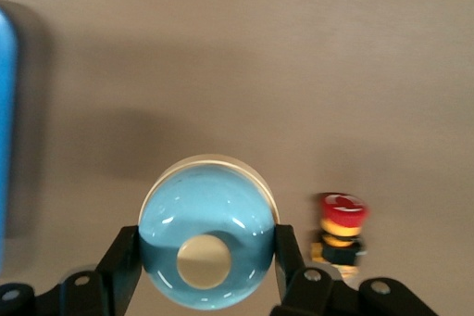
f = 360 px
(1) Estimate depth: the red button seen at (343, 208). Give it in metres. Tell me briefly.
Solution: The distance between the lens and the red button seen at (343, 208) is 0.302m.
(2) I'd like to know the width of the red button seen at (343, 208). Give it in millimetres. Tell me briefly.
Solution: From the image, the width of the red button seen at (343, 208) is estimated at 37mm.
